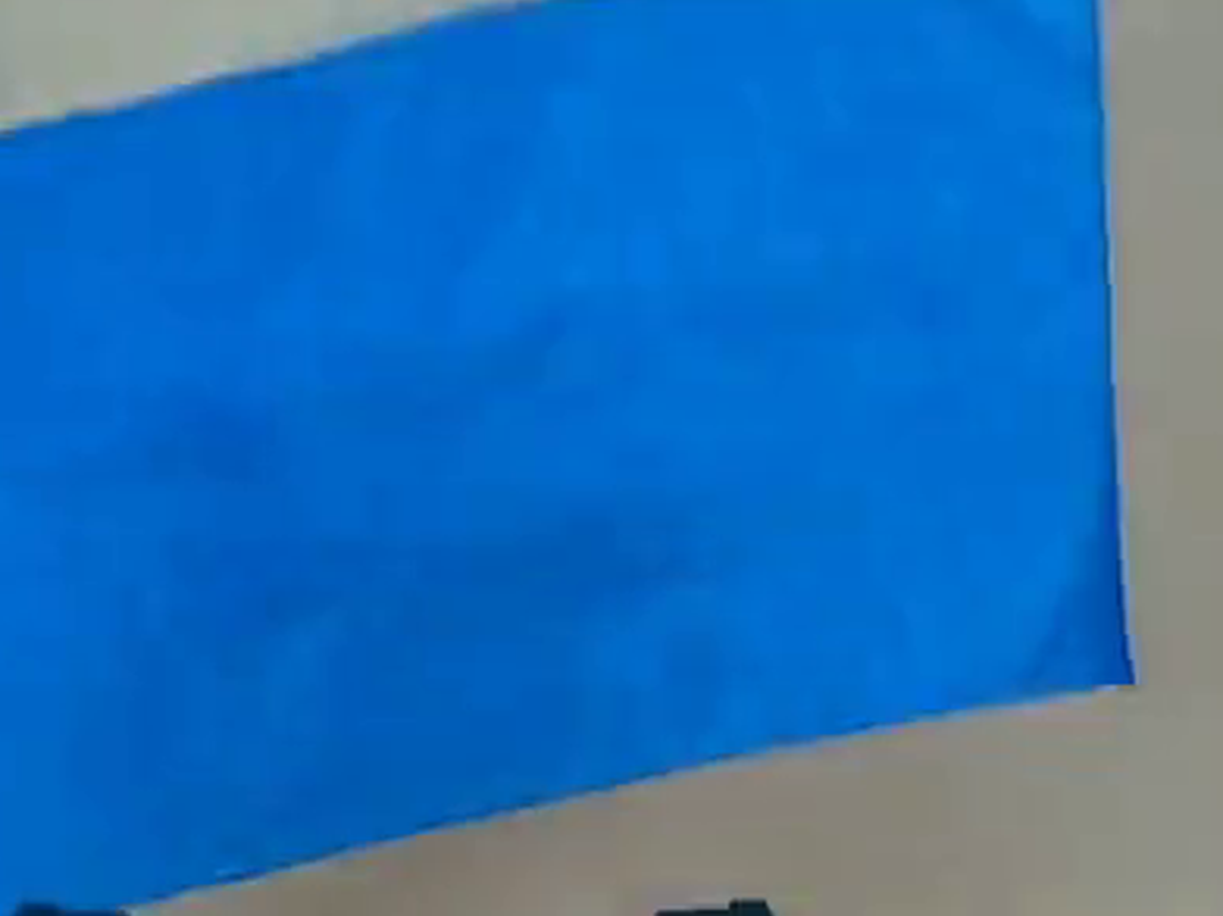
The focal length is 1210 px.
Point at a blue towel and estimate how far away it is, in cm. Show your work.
Location: (470, 417)
Opposite edges: (230, 80), (404, 832)
Apparent size = √((404 - 230)² + (832 - 80)²) = 772 px
Actual size ≈ 34.1 cm
Distance from the camera = focal length · actual size / apparent size = 1210 · 34.1 / 772 = 53.4 cm
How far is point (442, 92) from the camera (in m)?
0.48
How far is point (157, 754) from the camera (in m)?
0.56
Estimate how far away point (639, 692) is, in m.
0.56
